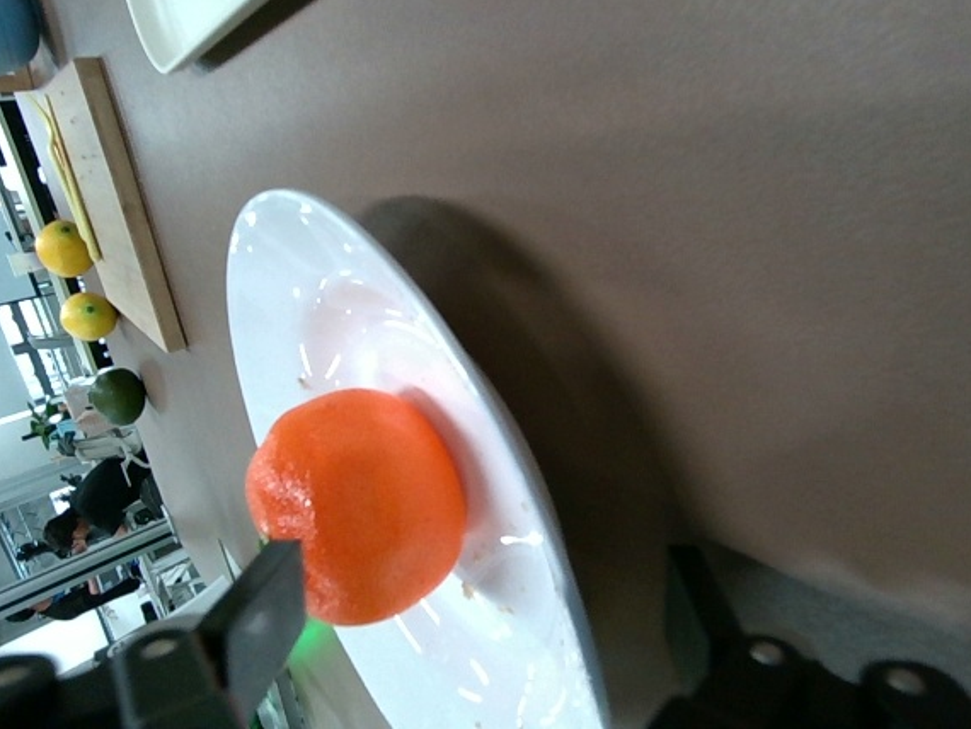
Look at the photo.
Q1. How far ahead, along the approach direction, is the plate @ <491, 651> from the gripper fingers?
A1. 4.7 centimetres

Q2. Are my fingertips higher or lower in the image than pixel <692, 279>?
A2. lower

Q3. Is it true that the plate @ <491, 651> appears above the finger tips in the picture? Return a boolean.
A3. false

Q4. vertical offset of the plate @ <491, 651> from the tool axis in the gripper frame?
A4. down 5.5 centimetres

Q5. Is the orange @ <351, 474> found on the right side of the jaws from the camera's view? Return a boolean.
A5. false

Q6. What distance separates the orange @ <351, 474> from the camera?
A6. 18.4 centimetres

